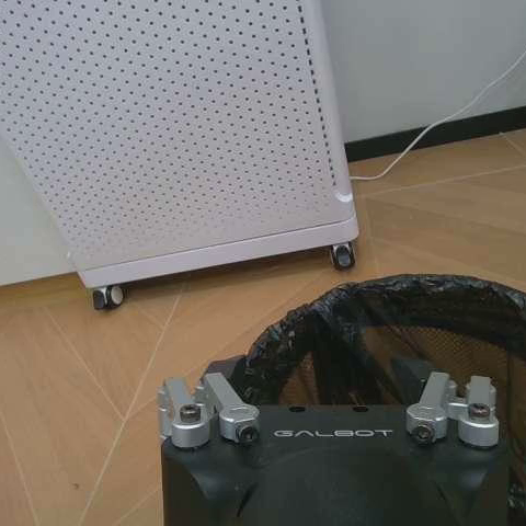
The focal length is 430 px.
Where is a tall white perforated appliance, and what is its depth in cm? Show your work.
Position in the image: (170, 128)
Endpoints: (9, 145), (333, 93)
Span in the image = √((333 − 9)² + (145 − 93)²) = 328 px
Real span ≈ 52.6 cm
Depth = focal length × real span / span in the image = 430 × 52.6 / 328 = 69.0 cm
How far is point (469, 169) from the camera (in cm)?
103.6
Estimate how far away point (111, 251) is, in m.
0.80
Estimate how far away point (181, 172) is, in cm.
71.3
